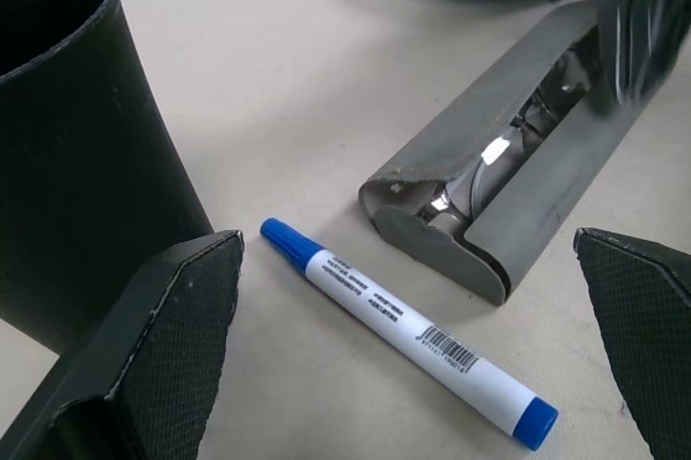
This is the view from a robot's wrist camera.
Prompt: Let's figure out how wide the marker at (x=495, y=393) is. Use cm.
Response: 1.3

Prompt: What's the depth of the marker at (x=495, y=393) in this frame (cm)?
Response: 13.8

